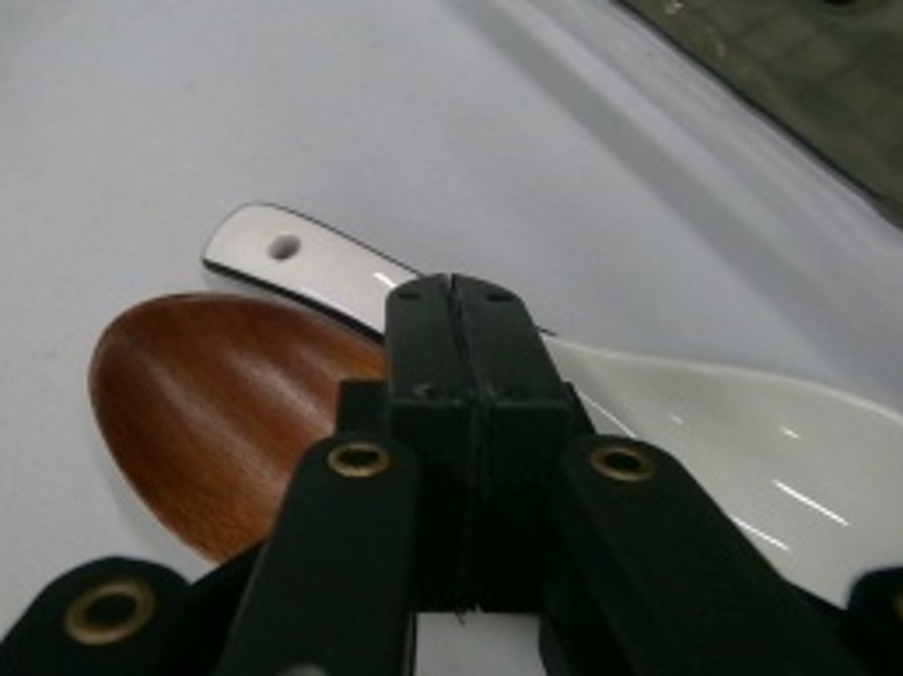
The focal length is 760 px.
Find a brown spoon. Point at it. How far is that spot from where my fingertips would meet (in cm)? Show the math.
Where the fingertips would meet: pixel (430, 325), depth: about 11.2 cm
Brown spoon: pixel (218, 373), depth: about 10.8 cm
Ahead = object depth - fingertip depth = 10.8 - 11.2 = -0.4 cm
Right of the fingertips: about -3.0 cm
Down from the fingertips: about 0.7 cm
Straight-line distance = sqrt(ahead^2 + right^2 + down^2) = sqrt((-0.4)^2 + (-3.0)^2 + 0.7^2) = 3.1 cm
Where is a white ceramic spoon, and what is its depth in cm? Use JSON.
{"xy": [852, 495], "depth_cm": 11.0}
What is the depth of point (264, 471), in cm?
10.2
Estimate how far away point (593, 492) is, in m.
0.064
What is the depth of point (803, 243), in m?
0.142
